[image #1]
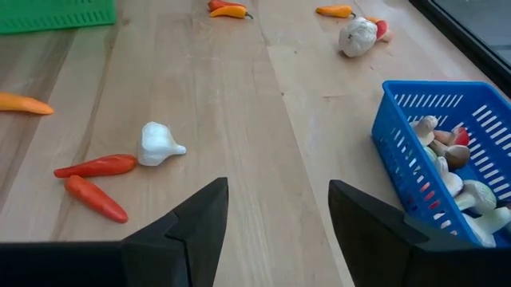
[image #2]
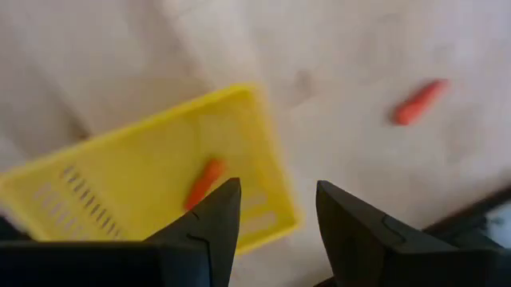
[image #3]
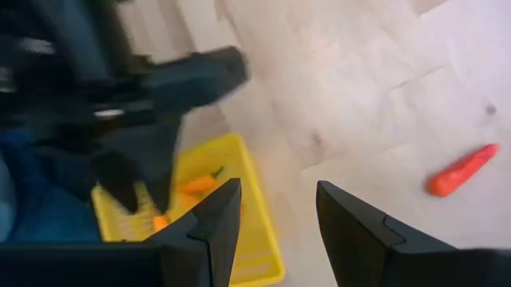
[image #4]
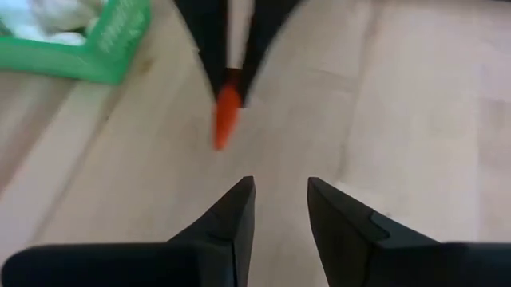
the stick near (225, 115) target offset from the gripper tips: 0.026 m to the left / 0.024 m up / 0.027 m forward
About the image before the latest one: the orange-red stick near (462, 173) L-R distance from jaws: 0.141 m to the right
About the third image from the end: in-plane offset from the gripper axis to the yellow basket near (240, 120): 0.024 m to the left / 0.002 m up
